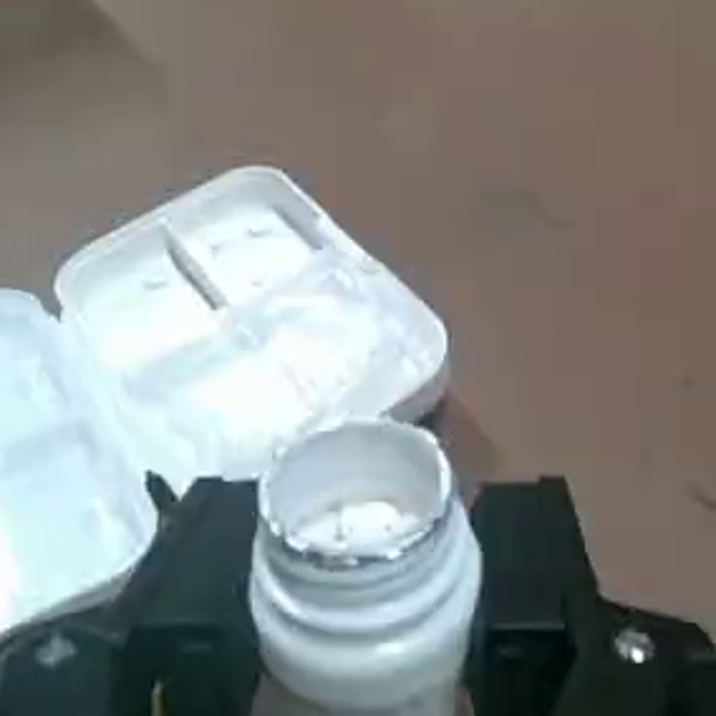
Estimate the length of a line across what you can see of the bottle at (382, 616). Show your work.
Real size ≈ 2.6 cm
Endpoints: (253, 616), (472, 616)
Apparent size = 472 - 253 = 219 px
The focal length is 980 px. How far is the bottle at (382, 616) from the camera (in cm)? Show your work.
Depth = focal length × real size / apparent size = 980 × 2.6 / 219 = 11.6 cm
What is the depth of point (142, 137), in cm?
36.3
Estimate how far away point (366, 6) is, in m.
0.438
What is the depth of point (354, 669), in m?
0.110
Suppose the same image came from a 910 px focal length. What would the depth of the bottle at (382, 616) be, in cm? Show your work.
Depth = focal length × real size / apparent size = 910 × 2.6 / 219 = 10.8 cm
